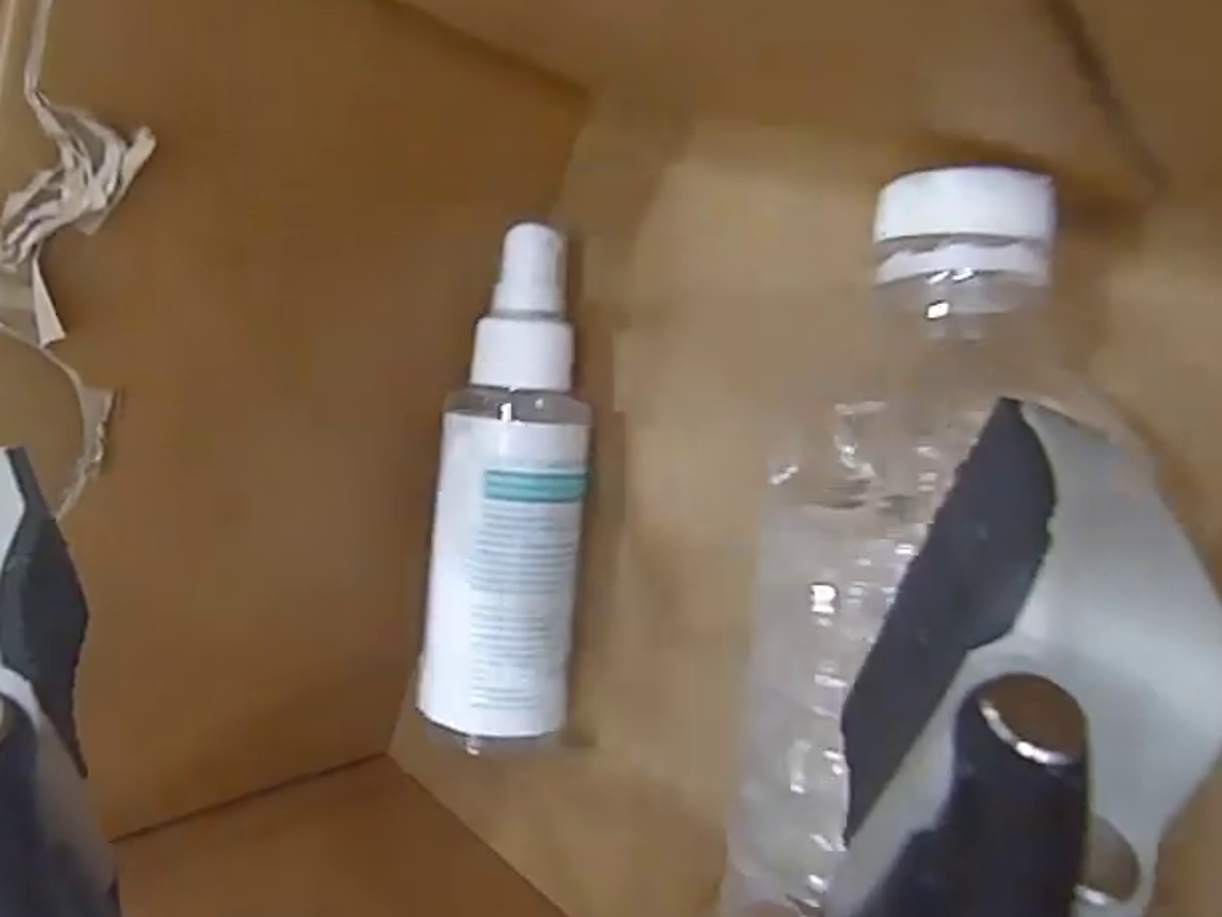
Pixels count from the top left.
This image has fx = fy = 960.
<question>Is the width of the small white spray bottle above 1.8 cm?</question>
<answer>yep</answer>
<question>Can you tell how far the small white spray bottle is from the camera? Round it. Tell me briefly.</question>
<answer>It's roughly 24 cm from the lens.</answer>
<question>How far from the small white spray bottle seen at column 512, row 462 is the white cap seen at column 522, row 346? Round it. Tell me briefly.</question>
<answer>They're about 3 cm apart.</answer>
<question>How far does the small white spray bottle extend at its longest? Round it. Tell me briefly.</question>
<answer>14 cm or so.</answer>
